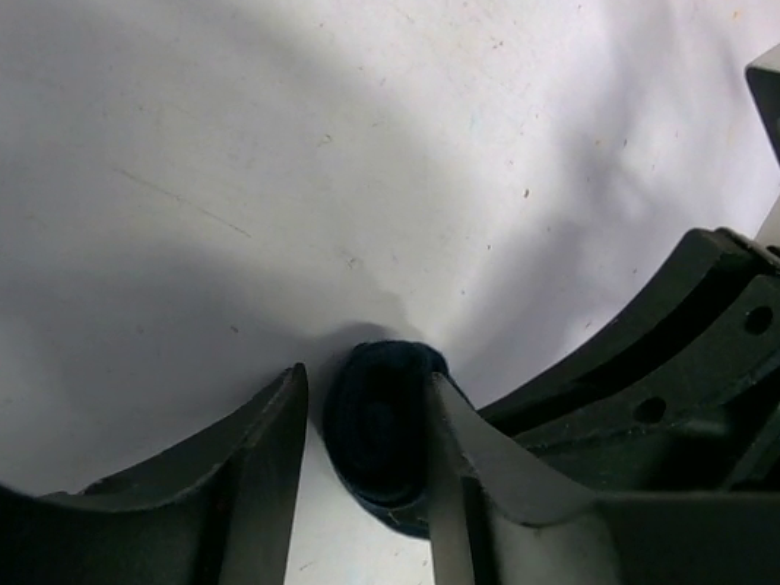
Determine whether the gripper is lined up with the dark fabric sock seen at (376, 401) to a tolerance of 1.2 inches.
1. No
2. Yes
2. Yes
